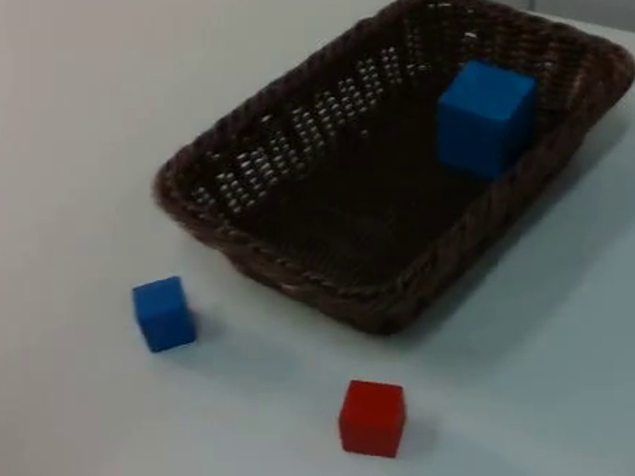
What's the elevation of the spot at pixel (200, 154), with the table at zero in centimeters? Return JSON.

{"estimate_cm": 6.6}

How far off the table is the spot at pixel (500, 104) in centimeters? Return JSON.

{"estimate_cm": 6.7}

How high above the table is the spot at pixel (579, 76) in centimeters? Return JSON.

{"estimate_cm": 4.7}

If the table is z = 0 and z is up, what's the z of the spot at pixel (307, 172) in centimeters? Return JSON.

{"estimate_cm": 1.8}

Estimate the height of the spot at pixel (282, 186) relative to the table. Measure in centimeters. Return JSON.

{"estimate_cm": 2.0}

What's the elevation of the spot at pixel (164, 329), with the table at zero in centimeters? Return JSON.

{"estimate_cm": 1.6}

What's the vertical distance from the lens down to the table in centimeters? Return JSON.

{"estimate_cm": 39.0}

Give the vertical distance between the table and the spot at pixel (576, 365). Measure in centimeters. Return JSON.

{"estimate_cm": 0.0}

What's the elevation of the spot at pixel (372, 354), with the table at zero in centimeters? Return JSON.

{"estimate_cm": 0.0}

